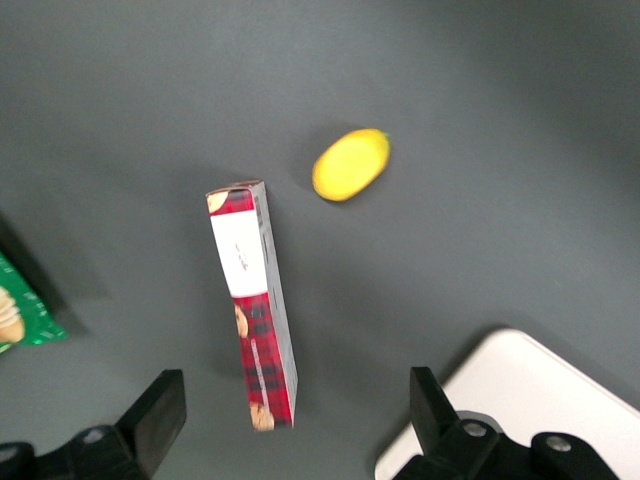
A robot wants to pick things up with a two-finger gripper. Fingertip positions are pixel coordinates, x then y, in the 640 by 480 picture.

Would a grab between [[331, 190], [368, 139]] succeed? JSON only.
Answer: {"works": false, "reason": "too_narrow"}

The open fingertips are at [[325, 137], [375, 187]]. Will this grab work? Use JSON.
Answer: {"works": true}

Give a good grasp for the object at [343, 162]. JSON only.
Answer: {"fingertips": [[326, 136], [371, 191]]}

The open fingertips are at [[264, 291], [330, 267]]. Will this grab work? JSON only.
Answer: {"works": false, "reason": "finger_hits_object"}

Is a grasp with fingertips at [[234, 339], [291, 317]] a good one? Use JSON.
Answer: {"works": true}

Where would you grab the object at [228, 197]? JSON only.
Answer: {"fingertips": [[232, 308], [286, 301]]}

